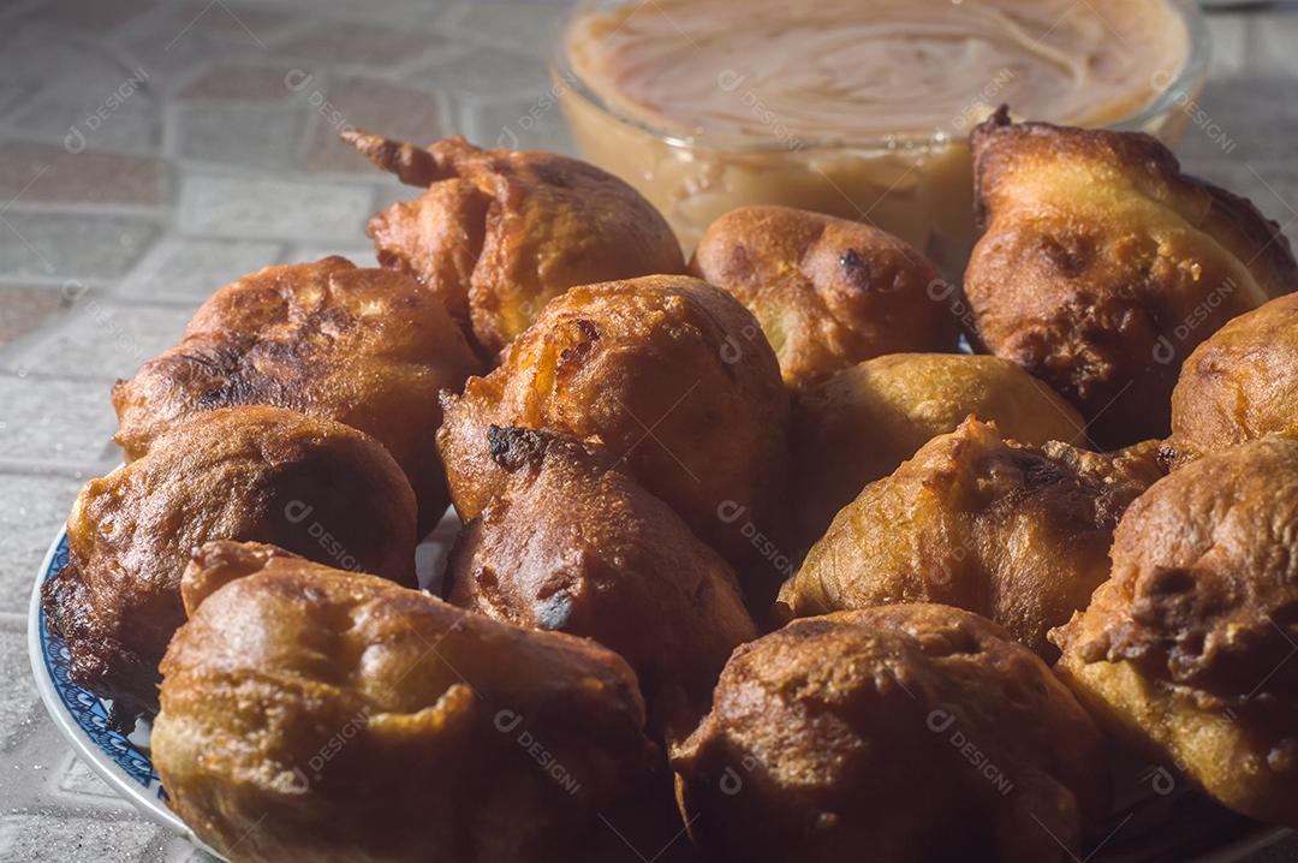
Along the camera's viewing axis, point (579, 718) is thirty-two centimetres out.
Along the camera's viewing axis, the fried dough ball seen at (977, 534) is thirty-seven centimetres out.
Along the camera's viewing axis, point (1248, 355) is thirty-eight centimetres out.
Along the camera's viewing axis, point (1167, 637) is thirty-three centimetres out.
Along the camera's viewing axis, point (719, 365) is thirty-nine centimetres out.
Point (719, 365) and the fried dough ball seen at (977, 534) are five centimetres apart.
